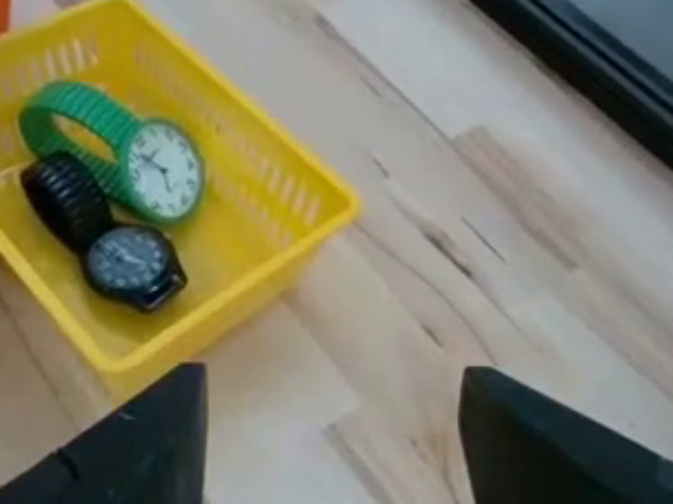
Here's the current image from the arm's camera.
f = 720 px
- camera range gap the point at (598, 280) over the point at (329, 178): 7.2 cm
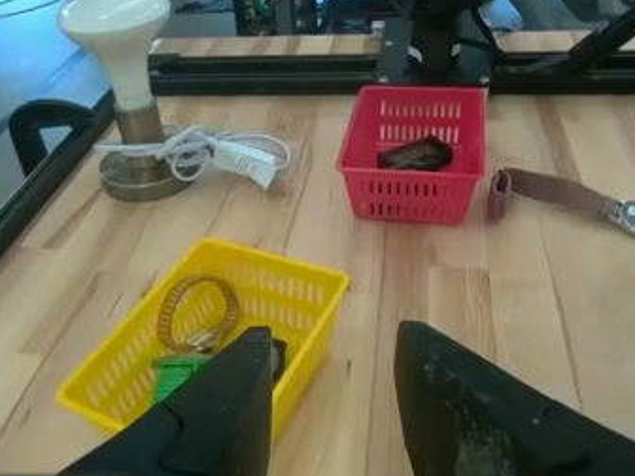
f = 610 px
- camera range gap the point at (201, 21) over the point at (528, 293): 277.2 cm
